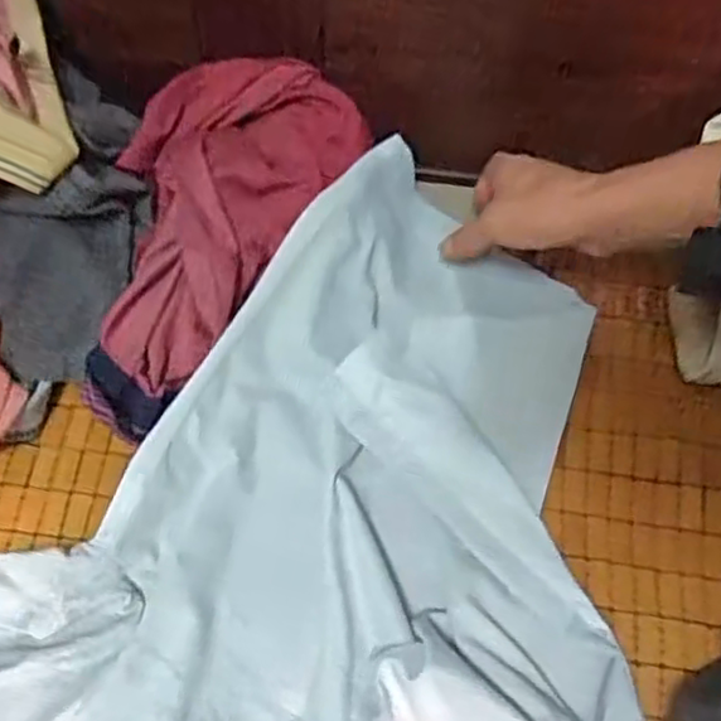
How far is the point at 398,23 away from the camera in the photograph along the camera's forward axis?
63.0 cm

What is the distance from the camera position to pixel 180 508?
0.513m

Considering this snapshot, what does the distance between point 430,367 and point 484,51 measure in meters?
0.241

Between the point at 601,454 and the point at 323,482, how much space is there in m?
0.203

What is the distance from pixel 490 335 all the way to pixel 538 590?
0.200 meters

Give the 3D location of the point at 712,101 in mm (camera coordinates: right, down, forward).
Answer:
(264, -183, 648)

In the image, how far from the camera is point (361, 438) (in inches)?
21.45

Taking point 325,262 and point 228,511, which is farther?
point 325,262

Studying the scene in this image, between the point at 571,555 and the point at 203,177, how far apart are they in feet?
1.210

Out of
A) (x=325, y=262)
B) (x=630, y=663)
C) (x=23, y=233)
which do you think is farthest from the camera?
(x=325, y=262)

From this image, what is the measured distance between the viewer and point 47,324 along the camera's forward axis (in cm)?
56.3

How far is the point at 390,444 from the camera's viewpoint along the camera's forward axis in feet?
1.783

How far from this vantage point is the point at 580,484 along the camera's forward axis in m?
0.553

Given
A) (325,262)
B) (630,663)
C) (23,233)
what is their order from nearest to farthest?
1. (630,663)
2. (23,233)
3. (325,262)

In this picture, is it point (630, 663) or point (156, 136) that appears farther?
point (156, 136)

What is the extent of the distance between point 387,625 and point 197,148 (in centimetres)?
36.0

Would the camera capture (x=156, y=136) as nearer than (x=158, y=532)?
No

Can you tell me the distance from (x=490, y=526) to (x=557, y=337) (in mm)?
164

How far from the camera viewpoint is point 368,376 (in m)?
0.550

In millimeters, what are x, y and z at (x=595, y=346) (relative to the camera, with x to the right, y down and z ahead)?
(179, -4, 617)

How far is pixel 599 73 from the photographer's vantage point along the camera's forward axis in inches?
25.41

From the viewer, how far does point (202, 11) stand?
2.074 ft

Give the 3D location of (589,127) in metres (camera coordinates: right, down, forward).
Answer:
(0.181, -0.173, 0.678)
